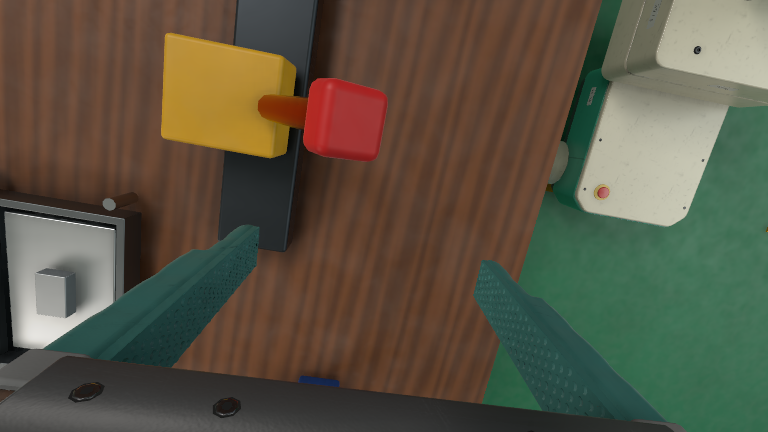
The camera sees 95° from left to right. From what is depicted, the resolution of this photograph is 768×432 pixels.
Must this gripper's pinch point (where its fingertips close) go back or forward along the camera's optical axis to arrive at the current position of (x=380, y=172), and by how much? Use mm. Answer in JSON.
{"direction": "forward", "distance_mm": 172}

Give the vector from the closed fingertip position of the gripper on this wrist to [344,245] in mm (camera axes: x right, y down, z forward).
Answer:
(-36, 6, 190)

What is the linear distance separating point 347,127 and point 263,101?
123 mm

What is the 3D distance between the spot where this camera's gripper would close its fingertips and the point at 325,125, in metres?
0.084

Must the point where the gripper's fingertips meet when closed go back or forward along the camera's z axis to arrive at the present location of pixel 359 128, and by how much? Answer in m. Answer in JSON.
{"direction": "back", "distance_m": 0.038}

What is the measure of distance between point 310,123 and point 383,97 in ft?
0.123

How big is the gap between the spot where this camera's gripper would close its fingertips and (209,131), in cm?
17.7

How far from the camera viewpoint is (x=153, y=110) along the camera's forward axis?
35.5 centimetres

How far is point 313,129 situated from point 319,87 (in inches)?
0.74

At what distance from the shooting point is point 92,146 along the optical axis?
1.185ft

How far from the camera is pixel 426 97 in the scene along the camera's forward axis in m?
0.361

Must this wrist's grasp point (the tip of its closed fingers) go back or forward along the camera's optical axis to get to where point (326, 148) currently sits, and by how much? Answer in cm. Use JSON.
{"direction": "back", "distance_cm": 4.3}

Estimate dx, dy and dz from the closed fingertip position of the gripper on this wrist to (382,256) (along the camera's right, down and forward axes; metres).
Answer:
(0.006, 0.019, 0.195)

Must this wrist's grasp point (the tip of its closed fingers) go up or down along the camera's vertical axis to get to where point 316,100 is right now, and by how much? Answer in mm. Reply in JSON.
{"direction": "up", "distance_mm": 80}

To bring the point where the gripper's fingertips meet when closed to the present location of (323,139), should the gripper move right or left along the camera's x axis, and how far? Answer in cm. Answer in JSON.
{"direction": "left", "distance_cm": 2.0}

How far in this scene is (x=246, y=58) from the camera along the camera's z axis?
0.881 ft

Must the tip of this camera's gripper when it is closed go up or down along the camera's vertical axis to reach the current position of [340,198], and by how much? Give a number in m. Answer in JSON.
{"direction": "up", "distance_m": 0.046}

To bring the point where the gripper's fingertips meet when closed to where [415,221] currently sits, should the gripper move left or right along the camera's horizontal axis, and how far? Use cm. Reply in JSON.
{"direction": "right", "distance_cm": 4.3}

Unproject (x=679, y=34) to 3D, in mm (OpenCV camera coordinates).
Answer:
(639, -393, 764)

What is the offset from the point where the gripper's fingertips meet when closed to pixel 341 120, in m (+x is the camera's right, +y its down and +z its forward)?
(-0.011, -0.071, -0.044)
